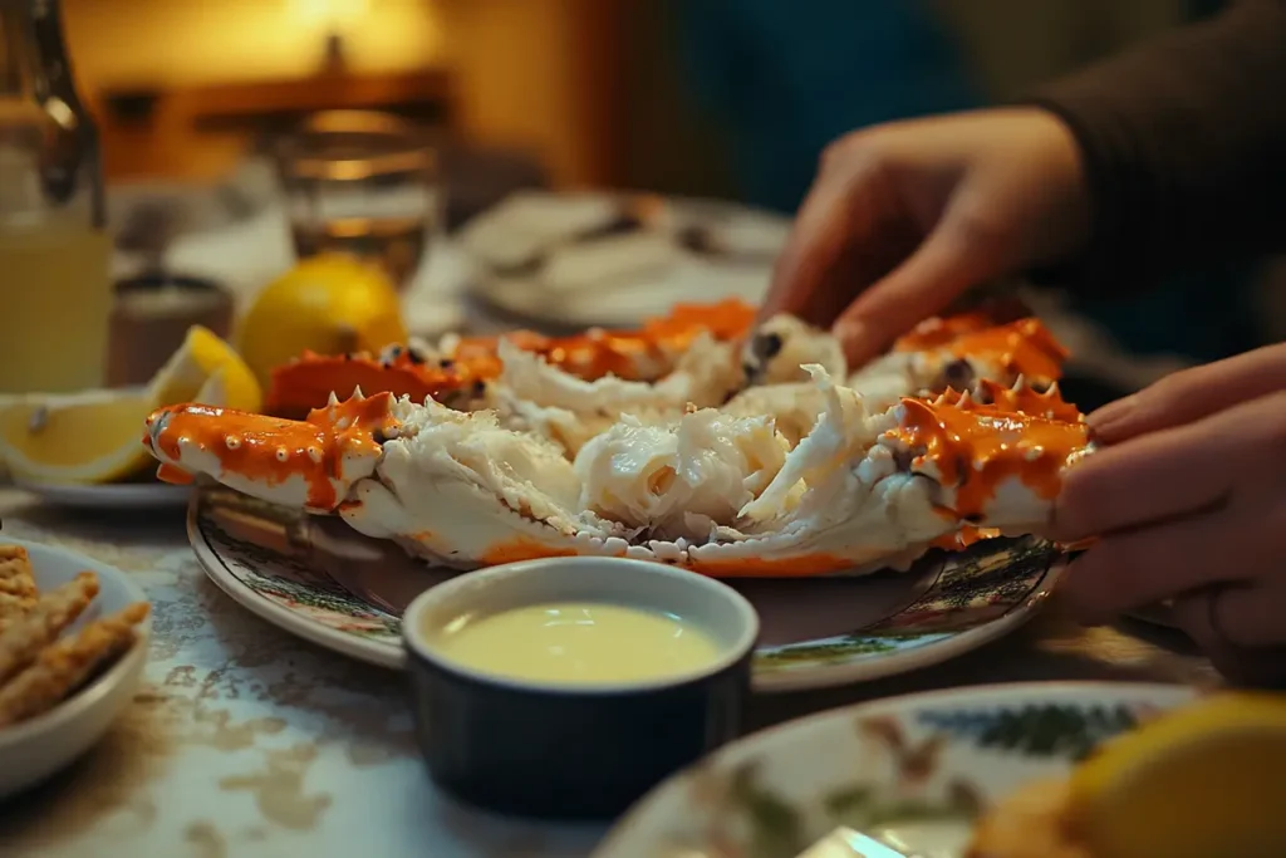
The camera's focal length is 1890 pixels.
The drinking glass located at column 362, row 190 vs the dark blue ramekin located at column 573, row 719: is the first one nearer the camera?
No
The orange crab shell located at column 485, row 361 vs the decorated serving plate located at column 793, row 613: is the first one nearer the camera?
No
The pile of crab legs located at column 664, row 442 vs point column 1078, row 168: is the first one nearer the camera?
Yes
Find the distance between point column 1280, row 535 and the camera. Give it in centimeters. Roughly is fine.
51 cm
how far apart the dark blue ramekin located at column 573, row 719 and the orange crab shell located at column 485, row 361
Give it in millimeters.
212 mm
